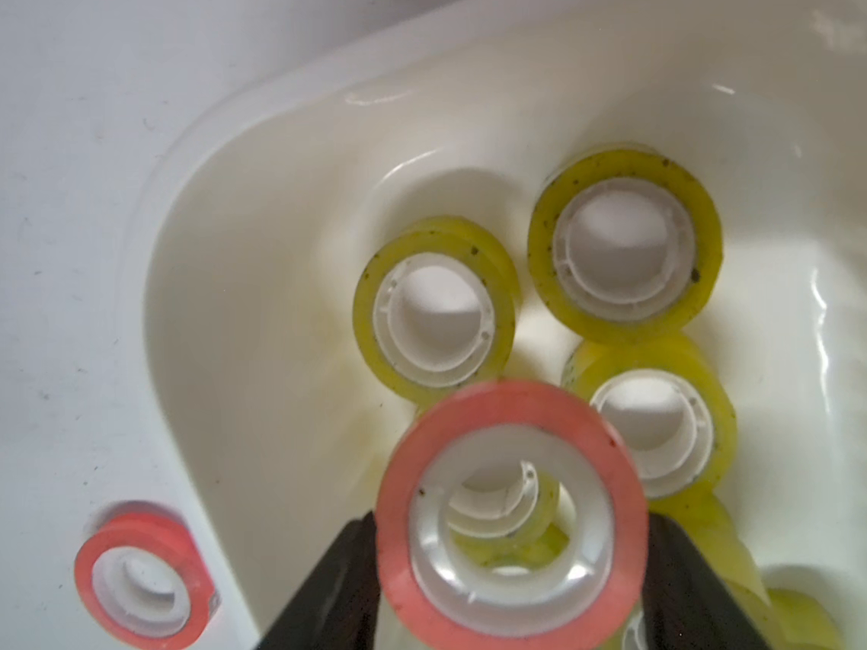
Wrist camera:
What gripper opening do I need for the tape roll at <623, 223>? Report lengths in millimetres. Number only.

48

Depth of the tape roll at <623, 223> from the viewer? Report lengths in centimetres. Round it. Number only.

14

